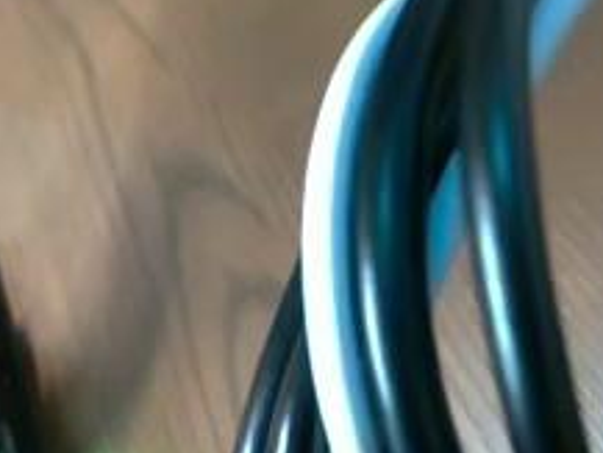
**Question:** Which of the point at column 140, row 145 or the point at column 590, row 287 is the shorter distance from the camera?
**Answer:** the point at column 590, row 287

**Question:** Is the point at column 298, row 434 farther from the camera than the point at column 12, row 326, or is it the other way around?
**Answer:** the point at column 12, row 326

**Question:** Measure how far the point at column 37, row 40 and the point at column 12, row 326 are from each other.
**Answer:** 22.2 cm

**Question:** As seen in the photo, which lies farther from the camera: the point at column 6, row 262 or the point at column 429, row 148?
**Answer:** the point at column 6, row 262

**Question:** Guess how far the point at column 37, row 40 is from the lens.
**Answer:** 66.3 cm

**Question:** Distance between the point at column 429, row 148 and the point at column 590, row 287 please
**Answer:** 24.1 cm

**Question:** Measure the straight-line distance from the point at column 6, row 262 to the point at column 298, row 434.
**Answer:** 56.0 cm

